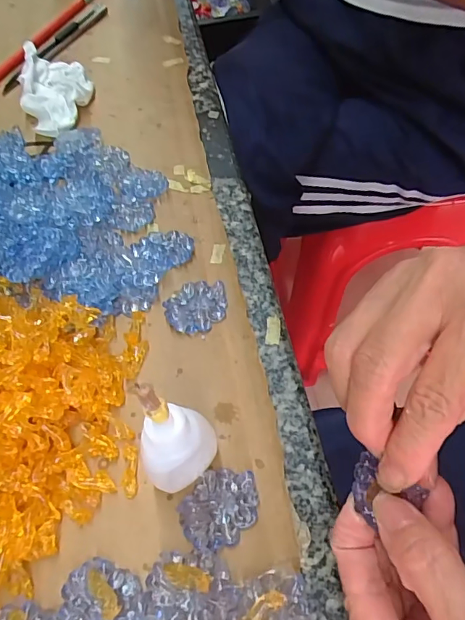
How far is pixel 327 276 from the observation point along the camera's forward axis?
0.802 m

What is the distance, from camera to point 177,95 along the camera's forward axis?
0.381 metres

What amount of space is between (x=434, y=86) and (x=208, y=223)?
13.76 inches

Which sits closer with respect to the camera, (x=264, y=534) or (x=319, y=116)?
(x=264, y=534)

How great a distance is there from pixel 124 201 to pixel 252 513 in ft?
0.699

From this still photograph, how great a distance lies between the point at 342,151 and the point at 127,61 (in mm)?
239

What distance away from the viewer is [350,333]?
178mm

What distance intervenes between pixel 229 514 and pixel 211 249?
160 mm

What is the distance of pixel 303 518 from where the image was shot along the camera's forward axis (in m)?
0.220

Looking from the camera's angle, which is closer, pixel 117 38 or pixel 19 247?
pixel 19 247

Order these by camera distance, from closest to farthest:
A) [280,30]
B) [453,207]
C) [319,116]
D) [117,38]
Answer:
1. [117,38]
2. [319,116]
3. [280,30]
4. [453,207]

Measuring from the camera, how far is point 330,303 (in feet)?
2.734

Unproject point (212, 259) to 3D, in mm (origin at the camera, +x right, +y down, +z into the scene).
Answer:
(-13, -32, 297)

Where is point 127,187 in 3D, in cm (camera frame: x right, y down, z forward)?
(-7.2, -8.4, 31.8)

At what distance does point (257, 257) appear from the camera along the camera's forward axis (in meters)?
0.301

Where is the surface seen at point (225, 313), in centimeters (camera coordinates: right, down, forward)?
(-0.4, 0.2, 27.3)

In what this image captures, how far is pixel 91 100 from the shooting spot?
382 mm

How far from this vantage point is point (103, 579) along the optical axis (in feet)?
0.653

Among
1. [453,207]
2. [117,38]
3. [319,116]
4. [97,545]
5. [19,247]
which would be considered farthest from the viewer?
[453,207]

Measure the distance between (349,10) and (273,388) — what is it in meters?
0.457

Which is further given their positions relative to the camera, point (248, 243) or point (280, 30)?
point (280, 30)

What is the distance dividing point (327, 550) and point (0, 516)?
0.149 m

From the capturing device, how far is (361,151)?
1.697 ft
